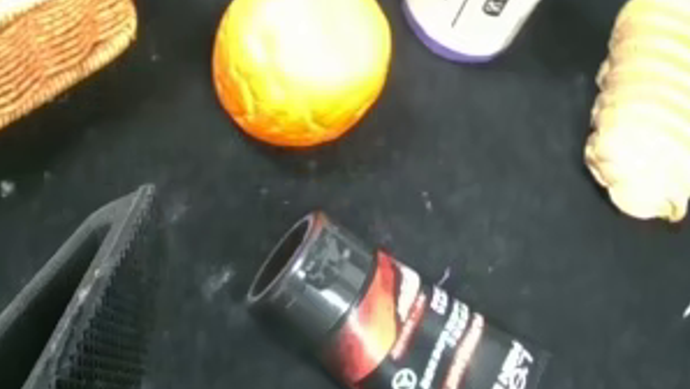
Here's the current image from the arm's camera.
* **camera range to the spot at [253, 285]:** 30.0cm.
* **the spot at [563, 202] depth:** 37.3cm.
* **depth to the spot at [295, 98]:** 29.7cm.
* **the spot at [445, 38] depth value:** 38.1cm.
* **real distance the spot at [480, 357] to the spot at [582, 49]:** 21.2cm.
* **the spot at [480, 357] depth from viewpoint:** 30.1cm.
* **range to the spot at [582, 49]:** 42.7cm.
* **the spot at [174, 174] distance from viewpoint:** 32.0cm.
